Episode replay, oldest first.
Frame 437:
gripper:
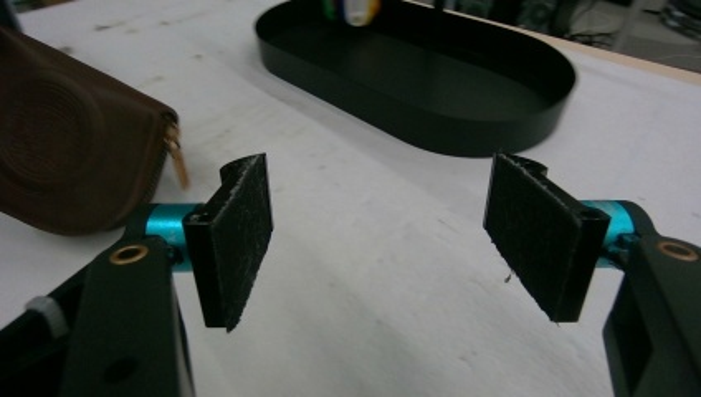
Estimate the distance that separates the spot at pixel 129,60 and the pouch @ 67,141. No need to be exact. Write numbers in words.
two hundred thirty-six millimetres
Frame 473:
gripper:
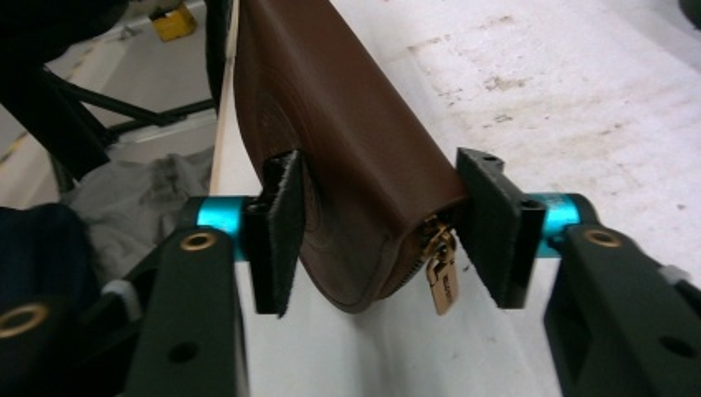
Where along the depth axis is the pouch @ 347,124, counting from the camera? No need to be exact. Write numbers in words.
ninety-eight millimetres
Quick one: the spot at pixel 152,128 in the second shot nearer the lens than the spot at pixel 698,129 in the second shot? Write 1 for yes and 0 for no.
0
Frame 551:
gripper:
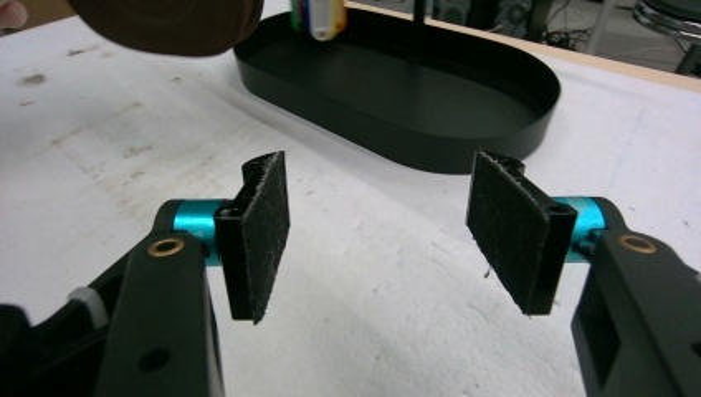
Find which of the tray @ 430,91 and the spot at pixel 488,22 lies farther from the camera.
the spot at pixel 488,22
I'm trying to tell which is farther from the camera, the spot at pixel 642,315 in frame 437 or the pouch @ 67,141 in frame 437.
the pouch @ 67,141 in frame 437
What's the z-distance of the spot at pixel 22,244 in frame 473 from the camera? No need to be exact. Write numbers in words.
two hundred sixty millimetres
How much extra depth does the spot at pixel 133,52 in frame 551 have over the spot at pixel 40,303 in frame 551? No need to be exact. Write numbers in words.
two hundred twenty-nine millimetres
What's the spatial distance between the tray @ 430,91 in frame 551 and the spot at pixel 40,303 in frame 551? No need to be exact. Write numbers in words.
three hundred millimetres
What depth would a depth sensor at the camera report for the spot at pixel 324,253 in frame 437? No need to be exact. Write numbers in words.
one hundred eighty-seven millimetres
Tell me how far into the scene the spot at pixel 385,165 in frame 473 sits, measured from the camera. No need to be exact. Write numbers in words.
ninety-three millimetres
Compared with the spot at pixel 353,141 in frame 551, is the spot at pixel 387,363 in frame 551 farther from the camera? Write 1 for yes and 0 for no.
0
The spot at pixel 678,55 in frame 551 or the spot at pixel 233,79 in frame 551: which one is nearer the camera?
the spot at pixel 233,79 in frame 551
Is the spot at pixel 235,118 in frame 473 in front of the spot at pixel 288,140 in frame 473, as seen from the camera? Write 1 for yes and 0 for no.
0
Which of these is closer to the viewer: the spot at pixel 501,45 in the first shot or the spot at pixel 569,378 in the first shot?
the spot at pixel 569,378 in the first shot
